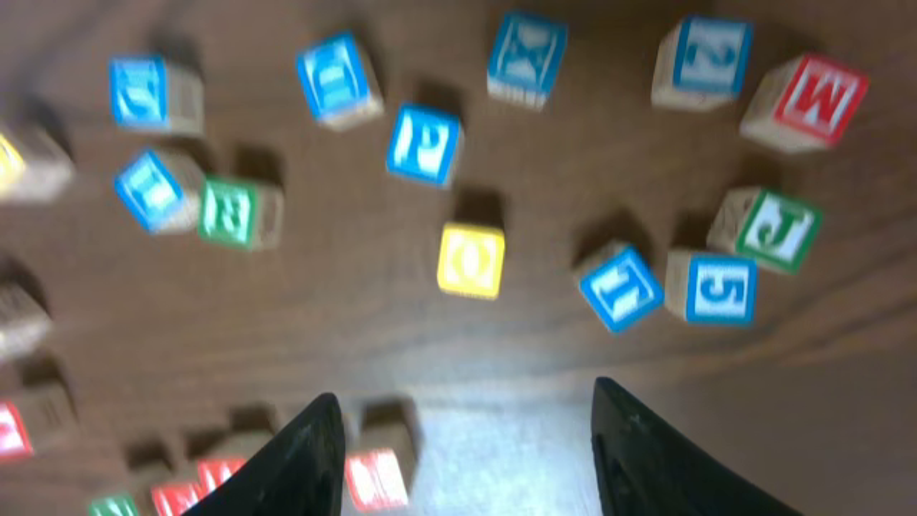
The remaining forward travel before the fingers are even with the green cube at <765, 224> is 125 mm.
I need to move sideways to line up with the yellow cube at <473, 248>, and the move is 9 mm right.
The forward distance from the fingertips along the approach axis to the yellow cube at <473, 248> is 133 mm.
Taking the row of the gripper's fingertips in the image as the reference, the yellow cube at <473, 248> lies above it.
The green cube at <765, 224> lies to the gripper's right.
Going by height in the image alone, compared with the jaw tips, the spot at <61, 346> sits higher.
